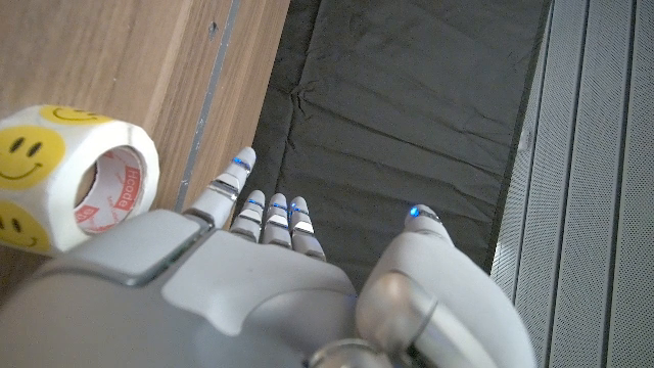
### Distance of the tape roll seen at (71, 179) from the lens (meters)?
Around 0.091 m.

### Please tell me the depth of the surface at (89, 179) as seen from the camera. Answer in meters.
Around 0.129 m.

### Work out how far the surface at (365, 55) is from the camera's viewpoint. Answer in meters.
Around 0.685 m.

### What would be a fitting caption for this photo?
A robotic hand reaches out beside a roll of smiley stickers.

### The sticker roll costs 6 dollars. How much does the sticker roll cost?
The sticker roll costs 6 dollars.

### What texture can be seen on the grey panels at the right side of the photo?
They are covered in a pattern of tiny dots or perforations.

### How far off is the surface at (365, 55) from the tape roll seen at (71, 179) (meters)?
Around 0.737 m.

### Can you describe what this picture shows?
A grey robotic hand with small blue lights on its fingers extends over a dark, creased sheet, with a roll of yellow smiley stickers on a wooden surface to the left and perforated grey panels to the right.

